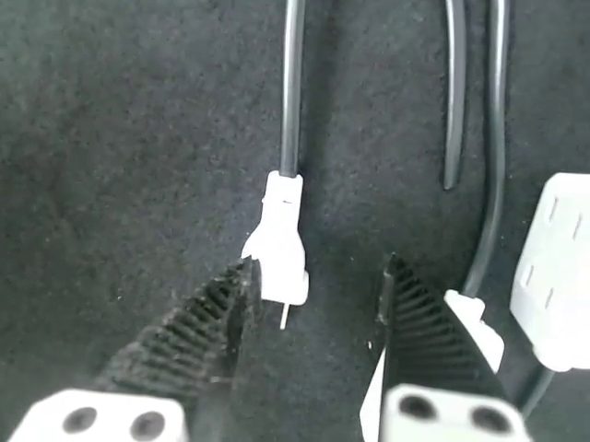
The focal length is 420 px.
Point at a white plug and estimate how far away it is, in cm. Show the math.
Pixel: (275, 244)
Edge pixels: (269, 173), (277, 301)
Size in pixels = √((277 - 269)² + (301 - 173)²) = 128 px
Physical size ≈ 4.0 cm
Depth = focal length · physical size / size in pixels = 420 · 4.0 / 128 = 13.1 cm
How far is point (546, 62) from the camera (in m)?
0.113
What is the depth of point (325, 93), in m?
0.118
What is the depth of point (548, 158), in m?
0.121
